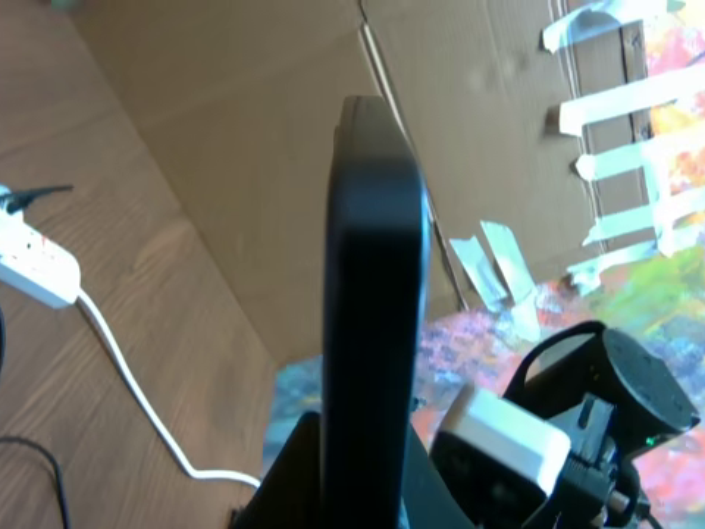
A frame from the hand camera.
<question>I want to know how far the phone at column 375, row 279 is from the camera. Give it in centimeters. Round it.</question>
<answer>In camera coordinates, the phone at column 375, row 279 has a depth of 5cm.</answer>
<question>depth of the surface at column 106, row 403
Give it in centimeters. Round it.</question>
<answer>The range from the camera to the surface at column 106, row 403 is 54cm.</answer>
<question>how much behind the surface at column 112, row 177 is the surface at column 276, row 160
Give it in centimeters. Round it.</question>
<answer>The surface at column 276, row 160 is farther from the camera than the surface at column 112, row 177 by 16cm.</answer>
